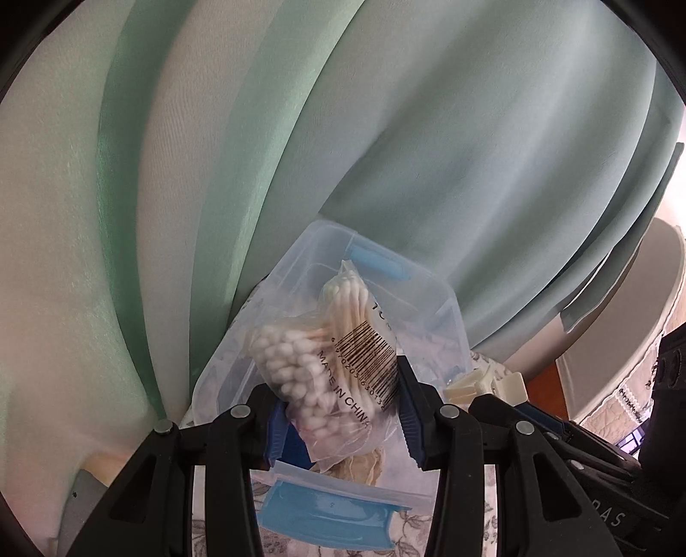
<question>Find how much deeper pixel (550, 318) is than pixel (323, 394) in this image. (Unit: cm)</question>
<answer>35.0 centimeters</answer>
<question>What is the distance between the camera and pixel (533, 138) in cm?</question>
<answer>23.9 centimeters</answer>
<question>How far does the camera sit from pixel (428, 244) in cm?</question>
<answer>37.0 centimeters</answer>
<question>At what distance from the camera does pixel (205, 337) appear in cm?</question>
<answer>39.9 centimeters</answer>
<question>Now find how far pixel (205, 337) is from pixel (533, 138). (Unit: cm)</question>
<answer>59.0 centimeters</answer>
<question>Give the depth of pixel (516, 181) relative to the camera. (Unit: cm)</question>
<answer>29.2 centimeters</answer>
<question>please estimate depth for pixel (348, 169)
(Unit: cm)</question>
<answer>32.2 centimeters</answer>
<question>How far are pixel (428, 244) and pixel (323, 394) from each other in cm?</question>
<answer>33.4 centimeters</answer>
